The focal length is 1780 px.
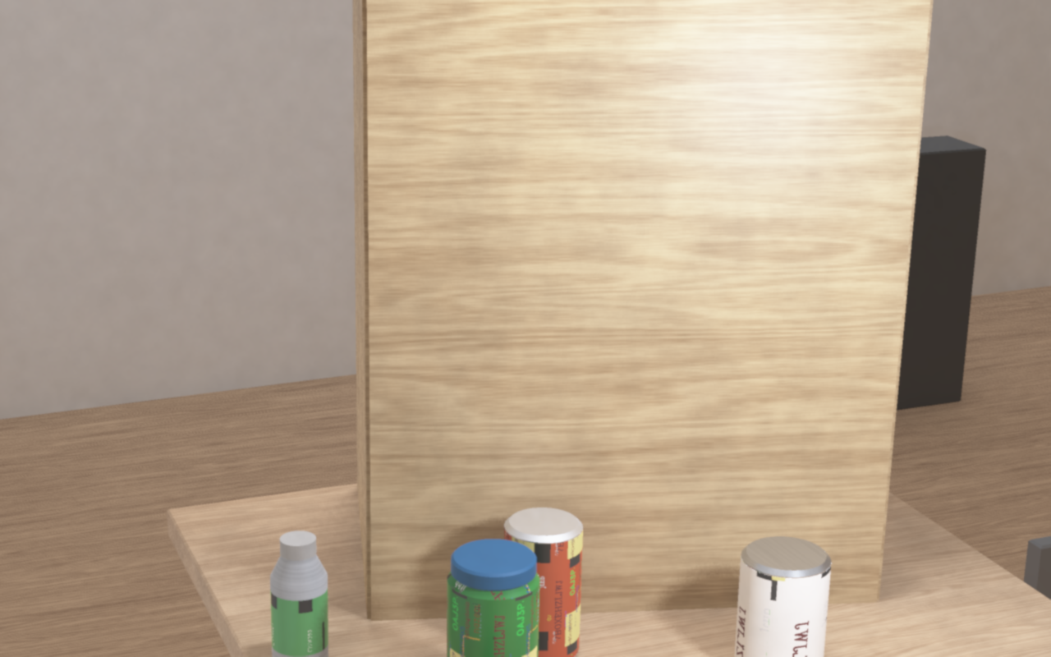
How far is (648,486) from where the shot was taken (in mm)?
1568

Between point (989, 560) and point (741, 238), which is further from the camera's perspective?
point (989, 560)

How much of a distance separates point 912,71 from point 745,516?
1.365ft

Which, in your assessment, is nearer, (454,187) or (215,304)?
(454,187)

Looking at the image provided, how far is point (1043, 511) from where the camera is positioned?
3604 millimetres

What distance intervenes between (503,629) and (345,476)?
7.677 ft

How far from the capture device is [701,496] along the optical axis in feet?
5.176

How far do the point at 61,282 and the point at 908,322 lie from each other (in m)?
1.909

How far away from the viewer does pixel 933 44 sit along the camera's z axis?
4732 mm

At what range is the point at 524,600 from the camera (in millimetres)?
1392

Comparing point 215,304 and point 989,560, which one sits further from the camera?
point 215,304

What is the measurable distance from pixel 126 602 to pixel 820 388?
1.901 meters

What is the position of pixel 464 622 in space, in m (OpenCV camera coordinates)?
(-0.048, 0.230, 1.395)

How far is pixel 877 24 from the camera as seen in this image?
146.3 centimetres

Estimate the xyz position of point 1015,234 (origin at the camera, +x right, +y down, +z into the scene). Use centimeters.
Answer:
(138.6, -26.6, 503.9)

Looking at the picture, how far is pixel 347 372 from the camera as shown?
4.296 meters

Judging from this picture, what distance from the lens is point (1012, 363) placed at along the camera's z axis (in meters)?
4.483
